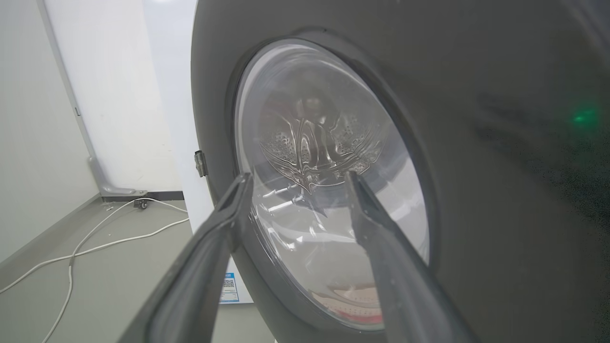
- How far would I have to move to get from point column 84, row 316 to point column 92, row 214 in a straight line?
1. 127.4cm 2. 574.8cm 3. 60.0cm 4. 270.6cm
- 3
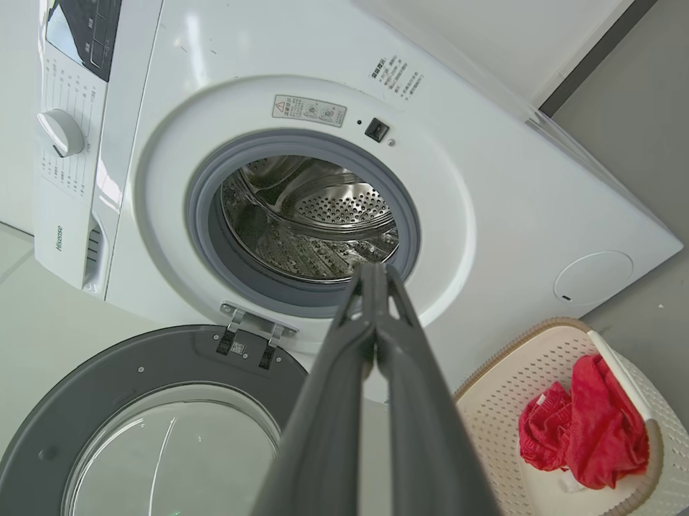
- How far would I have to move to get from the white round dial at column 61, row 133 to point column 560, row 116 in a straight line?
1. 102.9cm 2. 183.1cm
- 1
